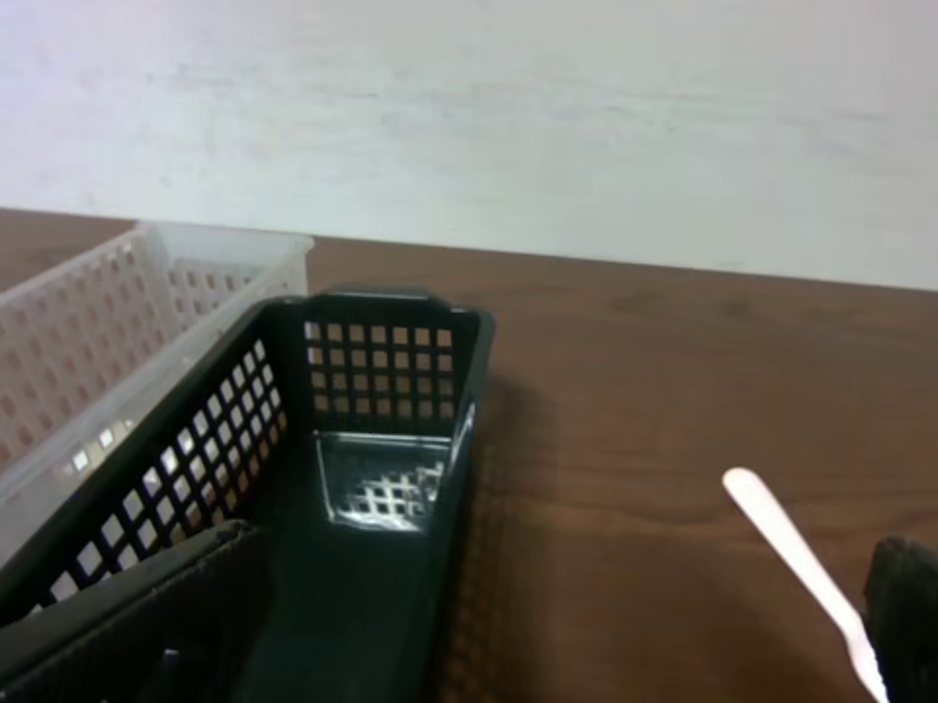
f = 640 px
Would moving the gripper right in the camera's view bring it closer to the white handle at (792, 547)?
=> yes
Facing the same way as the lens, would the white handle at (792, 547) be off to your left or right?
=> right
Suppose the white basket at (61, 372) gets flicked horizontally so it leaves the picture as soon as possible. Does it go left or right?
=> left
